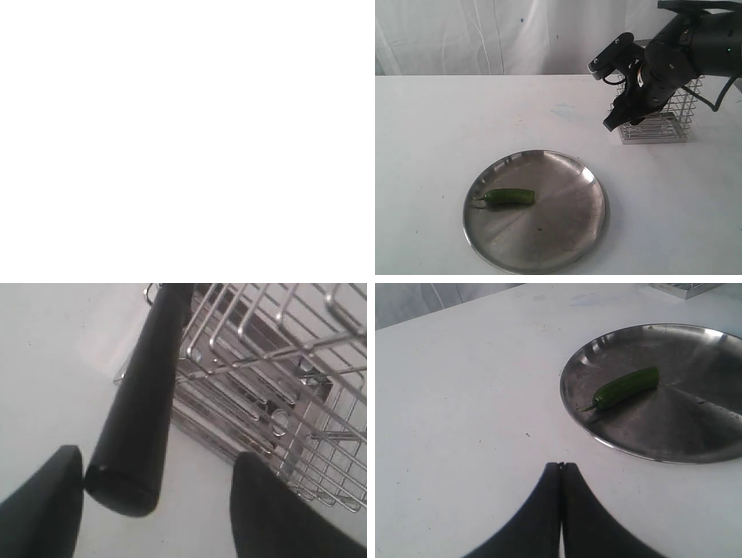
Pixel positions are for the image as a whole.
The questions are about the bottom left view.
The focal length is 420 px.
Question: Give the depth of the point at <287, 452> relative to the camera.
Answer: Roughly 11.9 in.

Question: What's the spatial distance between the point at <81, 315> and the point at <82, 345>?
Answer: Roughly 0.7 in.

Question: Work out which of the point at <268, 432> and the point at <81, 315> is closer to the camera.
Answer: The point at <81, 315>.

Question: Depth of the point at <321, 283> from the viewer?
Answer: Roughly 13.4 in.

